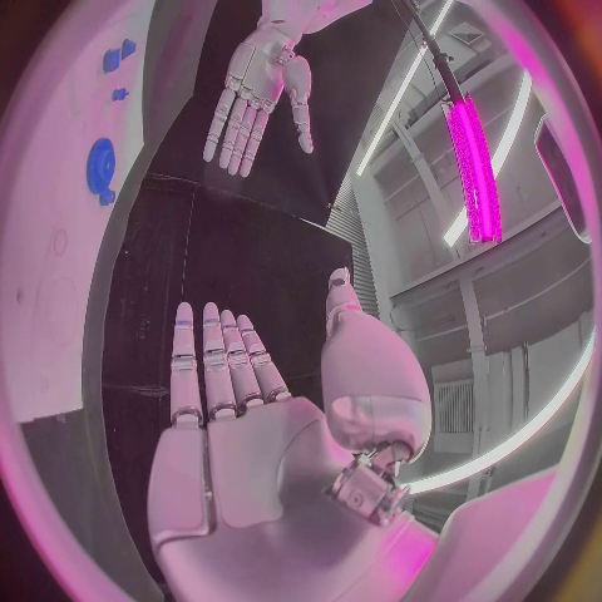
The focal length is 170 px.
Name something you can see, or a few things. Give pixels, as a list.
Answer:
- gear [100, 169]

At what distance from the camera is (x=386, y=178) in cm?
249.5

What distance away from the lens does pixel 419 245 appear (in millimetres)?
2084

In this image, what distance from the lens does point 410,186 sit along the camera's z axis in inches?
83.82

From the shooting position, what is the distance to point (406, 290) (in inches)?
89.02

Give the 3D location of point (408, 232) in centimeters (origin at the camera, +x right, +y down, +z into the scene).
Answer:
(177.5, -85.6, 223.2)

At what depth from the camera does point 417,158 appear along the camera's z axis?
1526 millimetres

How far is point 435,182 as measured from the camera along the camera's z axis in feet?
4.366

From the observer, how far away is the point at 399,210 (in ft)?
7.840

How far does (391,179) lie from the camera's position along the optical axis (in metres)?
2.404

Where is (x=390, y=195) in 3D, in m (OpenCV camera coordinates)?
(1.685, -1.497, 2.492)
